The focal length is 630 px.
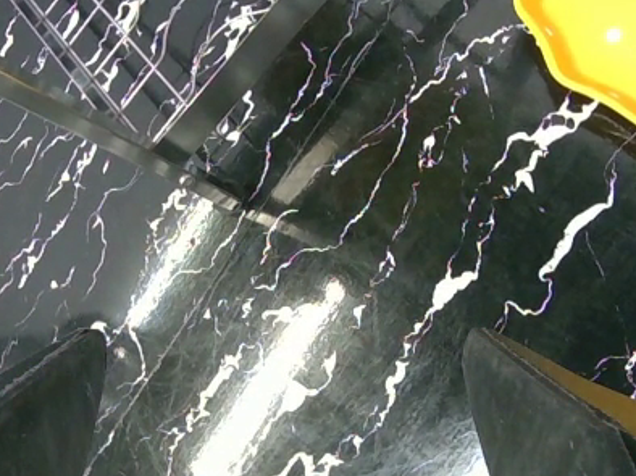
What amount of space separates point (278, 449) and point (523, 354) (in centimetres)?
27.1

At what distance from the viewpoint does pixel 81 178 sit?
0.467 metres

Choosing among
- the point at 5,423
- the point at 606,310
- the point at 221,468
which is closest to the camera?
the point at 5,423

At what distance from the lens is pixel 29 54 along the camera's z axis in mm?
516

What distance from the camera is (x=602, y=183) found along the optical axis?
32.5 cm

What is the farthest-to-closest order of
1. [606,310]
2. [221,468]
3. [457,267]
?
[221,468] > [457,267] > [606,310]

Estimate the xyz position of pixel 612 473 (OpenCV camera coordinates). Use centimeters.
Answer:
(3.8, 3.1, 8.2)

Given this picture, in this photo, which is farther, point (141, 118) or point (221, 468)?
point (141, 118)

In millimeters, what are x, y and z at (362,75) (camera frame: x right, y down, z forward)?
(27, -99, 391)

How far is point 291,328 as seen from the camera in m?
0.377

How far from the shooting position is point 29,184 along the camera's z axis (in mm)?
488

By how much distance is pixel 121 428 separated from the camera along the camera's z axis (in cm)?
41.0

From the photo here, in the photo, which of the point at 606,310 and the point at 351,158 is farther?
the point at 351,158

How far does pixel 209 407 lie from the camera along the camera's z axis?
38.8 cm

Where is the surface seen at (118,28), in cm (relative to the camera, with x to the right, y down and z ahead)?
(-15.2, -15.9, 47.9)

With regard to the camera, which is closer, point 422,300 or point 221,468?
point 422,300

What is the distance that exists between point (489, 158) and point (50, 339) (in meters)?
0.326

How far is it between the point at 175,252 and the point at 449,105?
0.198 metres

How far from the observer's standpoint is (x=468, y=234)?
1.137 ft

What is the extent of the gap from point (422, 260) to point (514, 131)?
0.085m

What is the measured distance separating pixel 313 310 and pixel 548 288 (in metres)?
0.130

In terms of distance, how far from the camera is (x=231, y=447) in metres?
0.377

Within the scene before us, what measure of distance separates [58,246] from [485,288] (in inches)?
12.16
